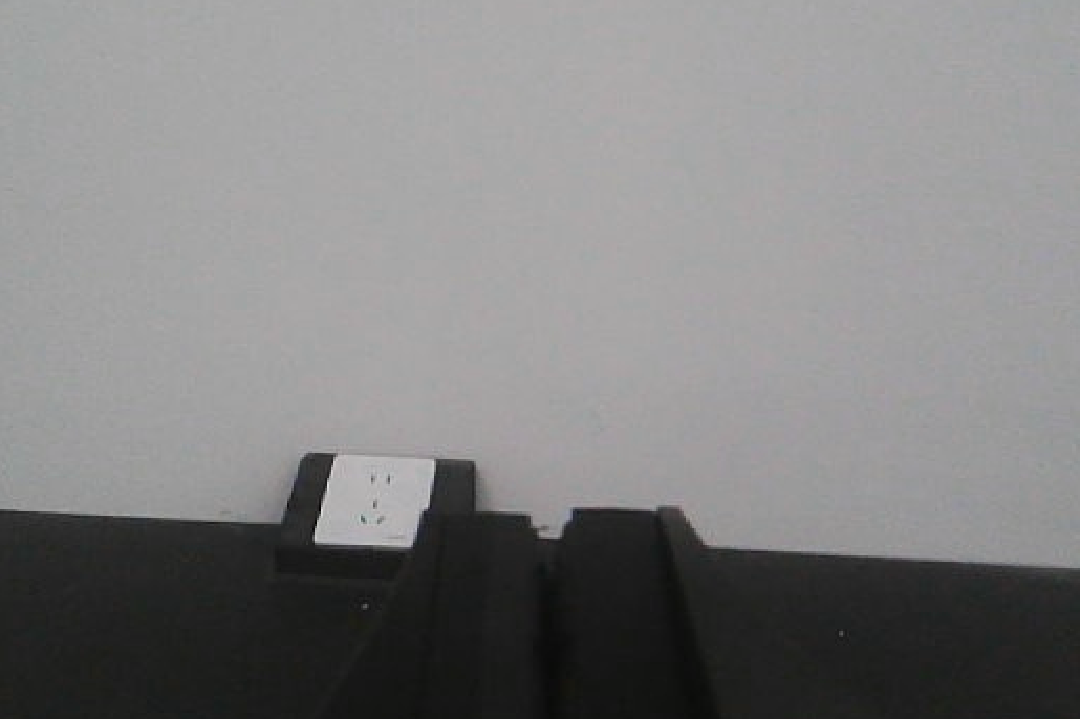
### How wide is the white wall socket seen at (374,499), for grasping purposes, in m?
0.084

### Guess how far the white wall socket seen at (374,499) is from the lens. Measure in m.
0.829

